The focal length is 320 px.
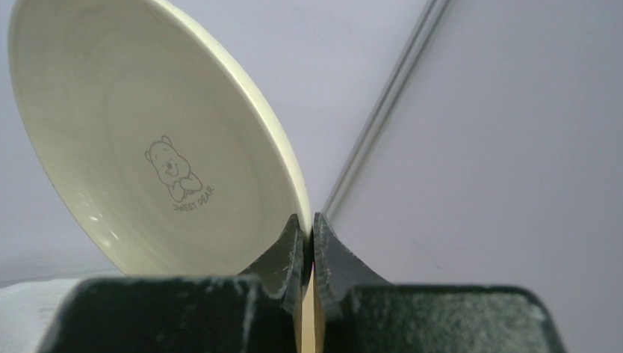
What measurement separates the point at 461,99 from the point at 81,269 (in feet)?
2.560

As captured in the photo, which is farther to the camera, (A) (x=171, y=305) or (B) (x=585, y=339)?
(B) (x=585, y=339)

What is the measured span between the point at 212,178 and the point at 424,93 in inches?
21.60

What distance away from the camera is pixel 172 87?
14.9cm

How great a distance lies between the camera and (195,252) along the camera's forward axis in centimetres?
19.6

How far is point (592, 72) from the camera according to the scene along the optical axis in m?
0.419

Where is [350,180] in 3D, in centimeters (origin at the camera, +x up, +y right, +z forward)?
(-1.0, 9.2, 75.8)

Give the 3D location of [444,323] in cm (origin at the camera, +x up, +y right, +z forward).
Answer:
(-1.4, 1.3, 3.0)

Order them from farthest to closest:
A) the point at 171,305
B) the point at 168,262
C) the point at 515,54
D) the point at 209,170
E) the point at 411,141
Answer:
the point at 411,141, the point at 515,54, the point at 168,262, the point at 209,170, the point at 171,305

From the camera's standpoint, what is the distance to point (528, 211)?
0.481 meters

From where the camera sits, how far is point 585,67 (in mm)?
424

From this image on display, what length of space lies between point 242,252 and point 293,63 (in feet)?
1.452

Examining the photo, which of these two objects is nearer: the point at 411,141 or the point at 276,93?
the point at 276,93

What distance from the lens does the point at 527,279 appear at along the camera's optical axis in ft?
1.602

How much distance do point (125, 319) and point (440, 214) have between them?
24.41 inches

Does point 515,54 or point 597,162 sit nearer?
point 597,162

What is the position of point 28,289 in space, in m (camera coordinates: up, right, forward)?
(-0.165, -0.414, 0.467)

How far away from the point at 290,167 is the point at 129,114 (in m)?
0.107

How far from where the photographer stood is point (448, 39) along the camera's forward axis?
577mm

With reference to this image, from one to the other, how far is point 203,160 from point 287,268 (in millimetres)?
97

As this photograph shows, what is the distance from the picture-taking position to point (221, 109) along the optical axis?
0.142 metres

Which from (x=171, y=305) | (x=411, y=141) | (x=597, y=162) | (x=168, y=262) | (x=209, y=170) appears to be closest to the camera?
(x=171, y=305)

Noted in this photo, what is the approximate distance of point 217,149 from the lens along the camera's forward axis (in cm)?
15.5
